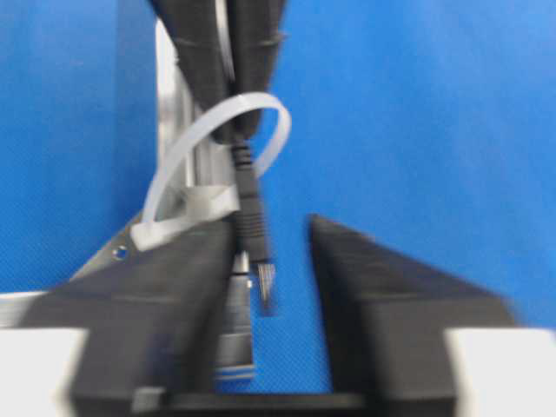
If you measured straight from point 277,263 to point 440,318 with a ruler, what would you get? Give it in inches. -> Around 5.4 in.
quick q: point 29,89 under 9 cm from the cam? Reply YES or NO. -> NO
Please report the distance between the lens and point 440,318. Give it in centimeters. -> I'd say 6.9 cm.
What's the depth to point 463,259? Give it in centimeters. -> About 21.0 cm.
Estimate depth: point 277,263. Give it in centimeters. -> Depth: 20.6 cm.
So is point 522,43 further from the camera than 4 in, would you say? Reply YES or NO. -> YES
